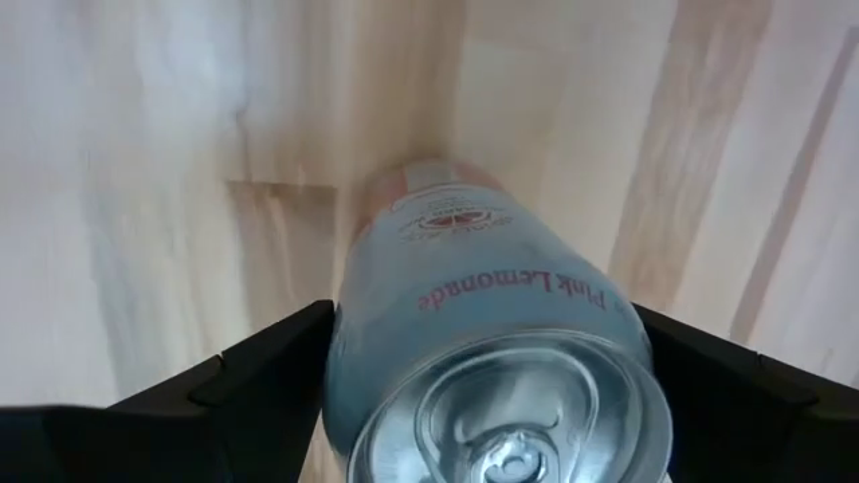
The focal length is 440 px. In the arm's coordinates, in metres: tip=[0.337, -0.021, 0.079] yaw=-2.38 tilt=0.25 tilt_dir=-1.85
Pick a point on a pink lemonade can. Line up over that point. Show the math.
Pink lemonade can: at (490, 322)
Going straight down, the gripper lands at: (473, 321)
Error right in the picture ≈ -0.009 m (measured parallel to the ground, though from here the point appears right of the landing spot)
Error up in the picture ≈ 0.015 m
Picture right, in the arm's axes = (cos(yaw), sin(yaw)) = (cos(-2.38), sin(-2.38)) = (-0.724, -0.690)
Picture up, in the arm's axes = (-sin(yaw), cos(yaw)) = (0.690, -0.724)
Move = error right × picture right + error up × picture up = -0.009 × (-0.724, -0.690) + 0.015 × (0.690, -0.724) = (0.017, -0.005) m
New position = tip + move = (0.337, -0.021) + (0.017, -0.005) = (0.354, -0.026) m
Length of the move = √(0.017² + (-0.005)²) = 0.018 m
Already lined up (within 0.02 m)? 0.018 < 0.02, so yes
